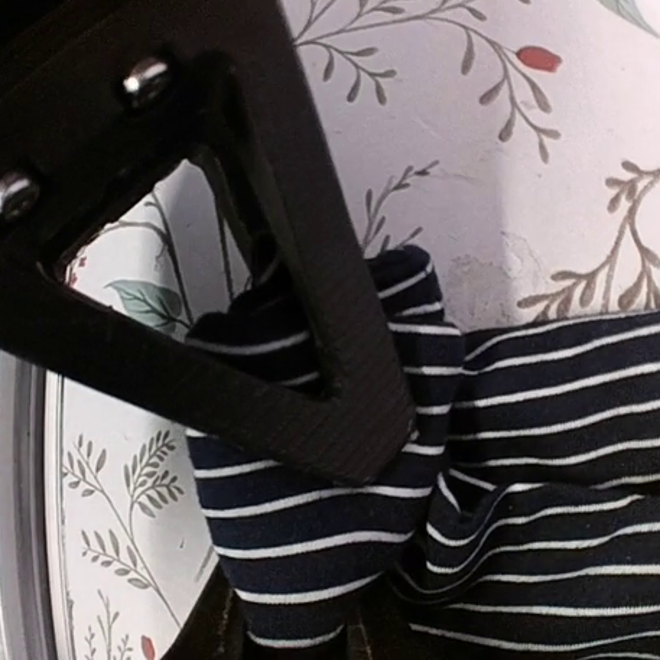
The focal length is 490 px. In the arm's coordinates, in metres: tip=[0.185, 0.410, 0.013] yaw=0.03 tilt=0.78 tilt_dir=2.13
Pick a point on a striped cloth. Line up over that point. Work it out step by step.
Striped cloth: at (556, 514)
Where the gripper would land: (313, 550)
Error right in the picture ≈ 0.052 m
Error up in the picture ≈ 0.009 m
Picture right, in the arm's axes = (cos(yaw), sin(yaw)) = (cos(0.03), sin(0.03)) = (1.000, 0.030)
Picture up, in the arm's axes = (-sin(yaw), cos(yaw)) = (-0.030, 1.000)
Move = error right · picture right + error up · picture up = 0.052 · (1.000, 0.030) + 0.009 · (-0.030, 1.000) = (0.052, 0.011) m
Target = tip + move = (0.185, 0.410) + (0.052, 0.011) = (0.237, 0.421) m
Distance to move = √(0.052² + 0.011²) = 0.053 m
Lined up before moving (within 0.02 m)? 0.053 ≥ 0.02, so no
